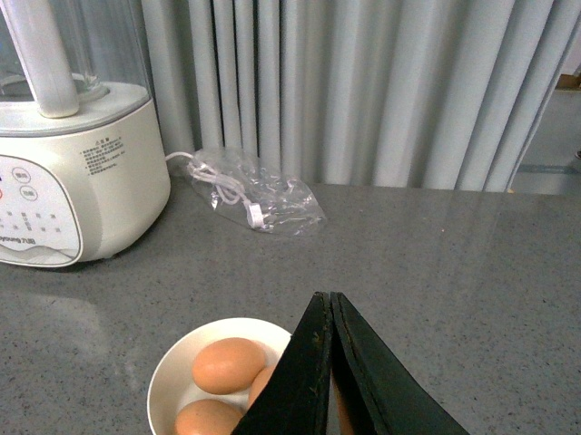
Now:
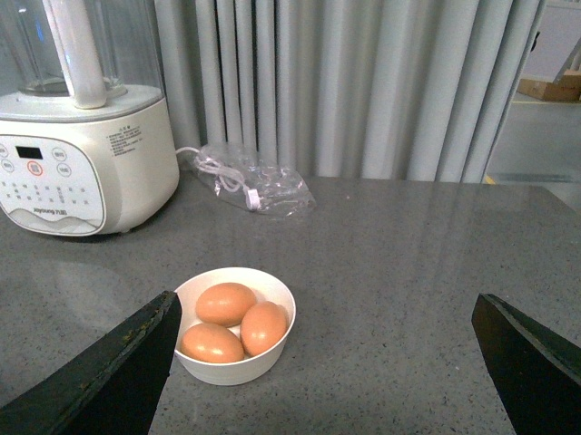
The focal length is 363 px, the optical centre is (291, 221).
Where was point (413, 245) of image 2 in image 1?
[440, 272]
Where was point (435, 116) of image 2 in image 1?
[458, 118]
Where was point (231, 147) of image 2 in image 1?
[230, 153]
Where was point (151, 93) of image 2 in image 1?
[134, 95]
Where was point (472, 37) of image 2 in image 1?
[507, 29]
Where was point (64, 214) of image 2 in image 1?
[33, 243]
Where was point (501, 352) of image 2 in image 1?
on the gripper
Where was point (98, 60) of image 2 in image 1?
[67, 58]
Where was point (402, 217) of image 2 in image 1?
[424, 235]
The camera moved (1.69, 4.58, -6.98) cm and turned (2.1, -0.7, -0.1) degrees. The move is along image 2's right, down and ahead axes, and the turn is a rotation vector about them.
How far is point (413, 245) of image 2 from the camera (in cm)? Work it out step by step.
In image 1: (440, 272)
Lens distortion: small
With the camera's turn undone = (440, 272) rotated by (-2.1, 0.7, 0.1) degrees = (446, 286)
Shift in y = 286 − 245 = 41 px
Pixels from centre = 286 − 221 = 65 px
Depth = (focal length × move down − pixels from centre × move ahead) / shift = (363 × 4.58 − 65 × (-6.98)) / 41 = (1662.54 − (-453.7)) / 41 = 2116.24 / 41 = 51.6 cm
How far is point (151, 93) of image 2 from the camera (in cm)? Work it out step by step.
In image 1: (134, 95)
Lens distortion: small
With the camera's turn undone = (134, 95) rotated by (-2.1, 0.7, 0.1) degrees = (141, 110)
Shift in y = 110 − 93 = 17 px
Pixels from centre = 110 − 221 = -111 px
Depth = (focal length × move down − pixels from centre × move ahead) / shift = (363 × 4.58 − (-111) × (-6.98)) / 17 = (1662.54 − 774.78) / 17 = 887.76 / 17 = 52.2 cm
